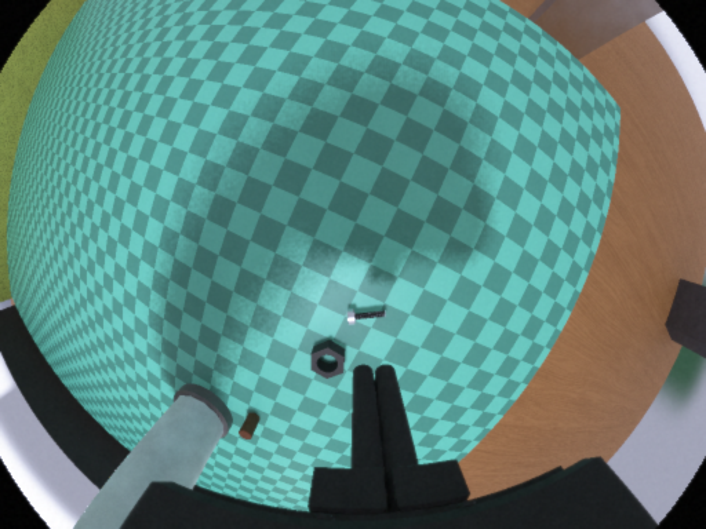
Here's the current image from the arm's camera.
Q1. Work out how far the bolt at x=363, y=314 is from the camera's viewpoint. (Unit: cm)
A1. approx. 22.3 cm

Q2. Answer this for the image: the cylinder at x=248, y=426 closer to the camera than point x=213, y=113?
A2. no

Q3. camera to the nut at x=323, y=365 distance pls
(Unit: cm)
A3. approx. 23.7 cm

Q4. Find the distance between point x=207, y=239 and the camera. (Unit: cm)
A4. approx. 22.3 cm

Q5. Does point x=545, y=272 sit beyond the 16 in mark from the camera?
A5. no

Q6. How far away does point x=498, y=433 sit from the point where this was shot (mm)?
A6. approx. 1017 mm

